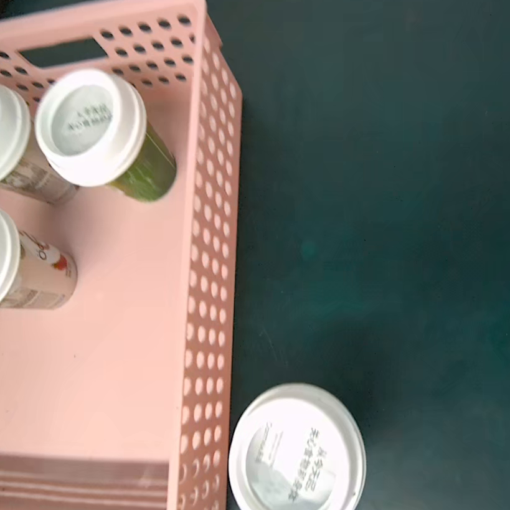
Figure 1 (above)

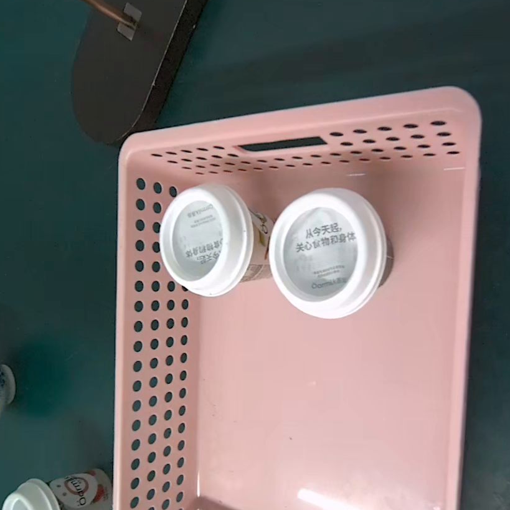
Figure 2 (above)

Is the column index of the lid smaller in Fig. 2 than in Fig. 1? no
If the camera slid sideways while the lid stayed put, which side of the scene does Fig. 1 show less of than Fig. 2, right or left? left
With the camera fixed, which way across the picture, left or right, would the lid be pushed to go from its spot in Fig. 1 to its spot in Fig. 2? right
